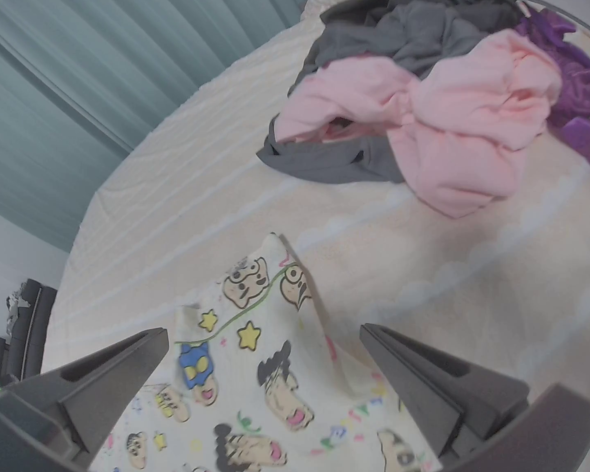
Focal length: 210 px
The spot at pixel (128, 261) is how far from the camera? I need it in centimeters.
roughly 32.2 centimeters

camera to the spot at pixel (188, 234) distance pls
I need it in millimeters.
roughly 272 millimeters

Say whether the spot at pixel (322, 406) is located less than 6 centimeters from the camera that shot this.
no

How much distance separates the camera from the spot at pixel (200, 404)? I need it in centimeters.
roughly 14.0 centimeters

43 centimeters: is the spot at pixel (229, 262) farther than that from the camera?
no

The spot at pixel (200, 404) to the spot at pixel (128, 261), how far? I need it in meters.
roughly 0.313 meters

